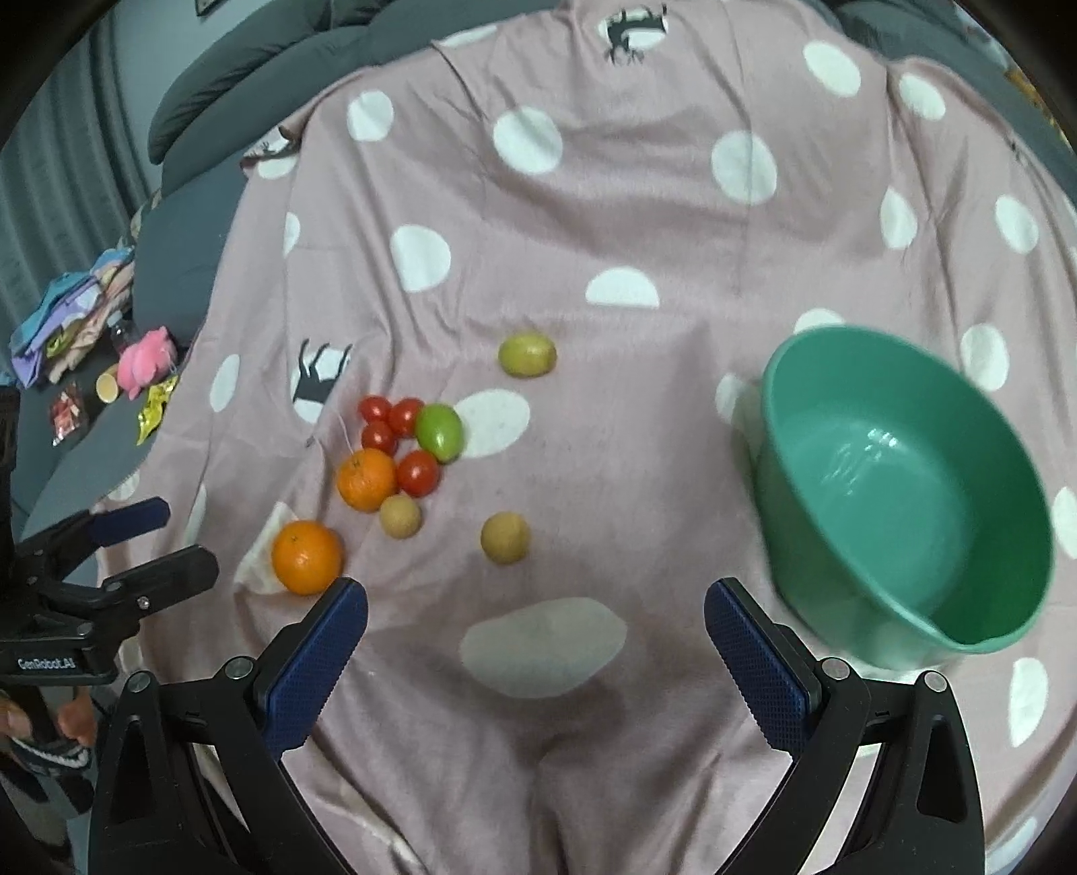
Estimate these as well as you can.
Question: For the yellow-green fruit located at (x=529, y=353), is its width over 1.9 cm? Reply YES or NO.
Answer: YES

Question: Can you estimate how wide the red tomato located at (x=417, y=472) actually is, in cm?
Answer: approximately 2.9 cm

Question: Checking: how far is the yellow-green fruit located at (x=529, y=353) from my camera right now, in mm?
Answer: approximately 316 mm

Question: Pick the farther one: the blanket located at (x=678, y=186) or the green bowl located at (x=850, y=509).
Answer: the blanket

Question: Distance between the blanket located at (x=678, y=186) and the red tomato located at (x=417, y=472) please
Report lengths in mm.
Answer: approximately 330 mm

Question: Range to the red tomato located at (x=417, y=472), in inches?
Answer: approximately 10.0 in

